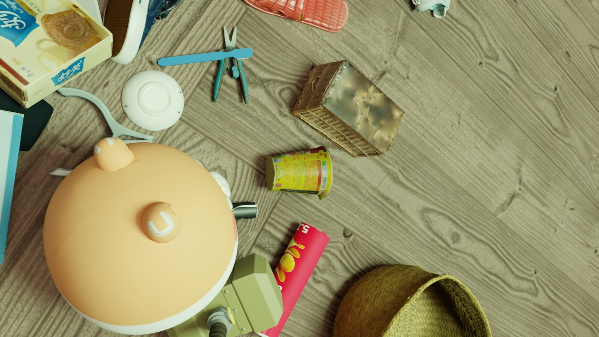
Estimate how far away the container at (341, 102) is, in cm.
85.9
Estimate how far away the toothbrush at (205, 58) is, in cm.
76.6
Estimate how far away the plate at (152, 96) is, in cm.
73.1
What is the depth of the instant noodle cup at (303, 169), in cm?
82.5
